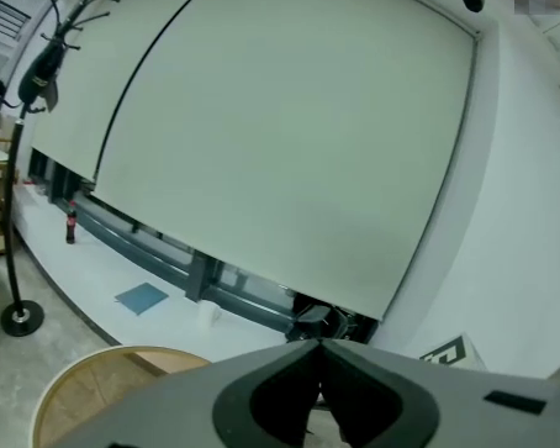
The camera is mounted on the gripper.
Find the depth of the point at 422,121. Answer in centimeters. about 64.1 centimeters
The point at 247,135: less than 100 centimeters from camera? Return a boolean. true
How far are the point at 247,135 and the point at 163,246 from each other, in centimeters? about 101.1 centimeters
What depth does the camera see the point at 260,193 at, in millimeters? about 758 millimeters
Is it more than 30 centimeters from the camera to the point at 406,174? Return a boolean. true
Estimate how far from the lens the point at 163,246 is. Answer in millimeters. about 1283 millimeters
